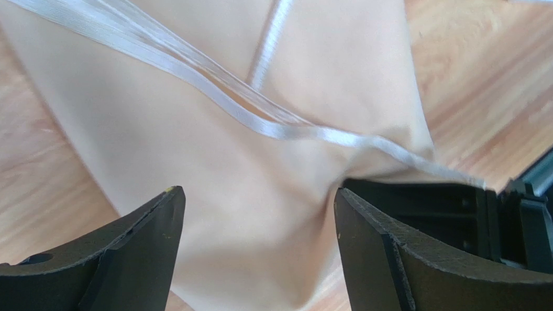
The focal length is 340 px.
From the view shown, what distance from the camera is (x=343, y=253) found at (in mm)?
134

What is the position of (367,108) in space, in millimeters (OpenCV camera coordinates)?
(63, -33, 242)

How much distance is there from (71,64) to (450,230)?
8.57 inches

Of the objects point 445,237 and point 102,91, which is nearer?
point 102,91

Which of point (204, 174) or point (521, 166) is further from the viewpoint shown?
point (521, 166)

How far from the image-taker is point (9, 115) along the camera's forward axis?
0.146 m

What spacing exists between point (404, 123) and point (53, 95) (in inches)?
8.95

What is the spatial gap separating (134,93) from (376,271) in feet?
0.455

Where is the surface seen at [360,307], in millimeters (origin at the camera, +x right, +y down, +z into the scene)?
(27, 49, 112)

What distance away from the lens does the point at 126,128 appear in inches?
6.76

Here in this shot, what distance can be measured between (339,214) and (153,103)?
10.8cm

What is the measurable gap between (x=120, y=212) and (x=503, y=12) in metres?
0.321

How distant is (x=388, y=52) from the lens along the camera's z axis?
236 mm

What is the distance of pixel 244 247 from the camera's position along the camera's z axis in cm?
22.8

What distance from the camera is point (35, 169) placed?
0.517 feet

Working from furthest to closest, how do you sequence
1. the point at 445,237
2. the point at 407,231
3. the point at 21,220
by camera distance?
1. the point at 445,237
2. the point at 21,220
3. the point at 407,231

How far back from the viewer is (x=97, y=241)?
84 mm

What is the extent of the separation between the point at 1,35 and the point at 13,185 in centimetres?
6.8

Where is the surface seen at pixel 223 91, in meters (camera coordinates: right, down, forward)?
(-0.030, -0.036, 0.190)

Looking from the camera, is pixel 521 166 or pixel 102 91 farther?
pixel 521 166

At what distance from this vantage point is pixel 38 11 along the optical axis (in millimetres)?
140

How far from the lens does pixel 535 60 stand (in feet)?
1.045

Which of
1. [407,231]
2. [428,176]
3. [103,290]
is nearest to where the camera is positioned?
[103,290]
